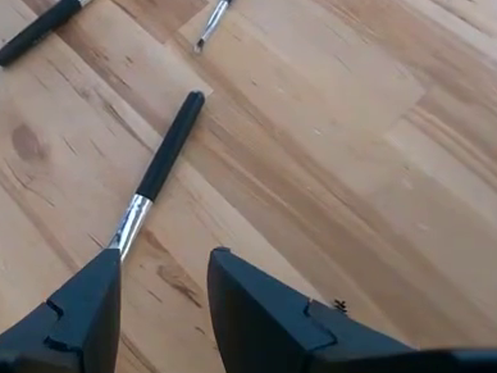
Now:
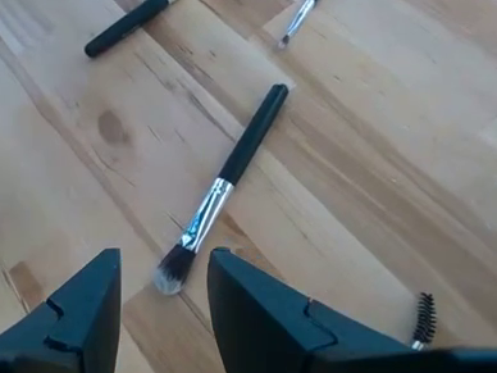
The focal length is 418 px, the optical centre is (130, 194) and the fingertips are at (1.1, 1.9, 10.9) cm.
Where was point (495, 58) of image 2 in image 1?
[397, 60]
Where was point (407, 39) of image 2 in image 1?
[318, 41]
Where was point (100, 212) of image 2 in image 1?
[18, 234]
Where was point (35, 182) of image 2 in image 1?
out of view
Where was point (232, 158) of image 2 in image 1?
[150, 172]
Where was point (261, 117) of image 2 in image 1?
[178, 127]
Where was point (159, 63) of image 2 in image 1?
[74, 71]
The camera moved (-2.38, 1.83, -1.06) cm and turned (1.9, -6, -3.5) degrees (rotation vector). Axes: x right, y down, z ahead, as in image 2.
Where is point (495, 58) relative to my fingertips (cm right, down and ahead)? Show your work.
Same point in image 1: (397, 60)
Lens distortion: small
With the camera's turn undone = (397, 60) rotated by (-1.9, 6, 3.5) degrees = (468, 84)
Parallax in x = 468 − 495 = -27 px
Pixels from centre = 468 − 130 = 338 px
Depth = (focal length × move right − pixels from centre × move ahead) / parallax = (418 × (-2.38) − 338 × (-1.06)) / (-27) = (-994.84 − (-358.28)) / (-27) = -636.56 / (-27) = 23.6 cm
Right of the camera ≈ 20.8 cm
Down from the camera ≈ -7.8 cm
Offset = (right, down, depth) − fingertips = (20.8, -7.8, 23.6) − (1.1, 1.9, 10.9) = (19.7, -9.7, 12.7) cm
If I closed now, would that point be between the fingertips? no
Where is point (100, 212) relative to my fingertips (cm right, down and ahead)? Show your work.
Same point in image 1: (18, 234)
Lens distortion: small
With the camera's turn undone = (18, 234) rotated by (-1.9, 6, 3.5) degrees = (61, 242)
Parallax in x = 61 − 100 = -39 px
Pixels from centre = 61 − 130 = -69 px
Depth = (focal length × move right − pixels from centre × move ahead) / parallax = (418 × (-2.38) − (-69) × (-1.06)) / (-39) = (-994.84 − 73.14) / (-39) = -1067.98 / (-39) = 27.4 cm
Right of the camera = (x − centre x) × depth / focal length = (100 − 130) × 27.4 / 418 = -2.0 cm
Down from the camera = (y − centre y) × depth / focal length = (212 − 194) × 27.4 / 418 = 1.2 cm
Offset = (right, down, depth) − fingertips = (-2.0, 1.2, 27.4) − (1.1, 1.9, 10.9) = (-3.1, -0.7, 16.5) cm
If I closed now, would that point be between the fingertips? no
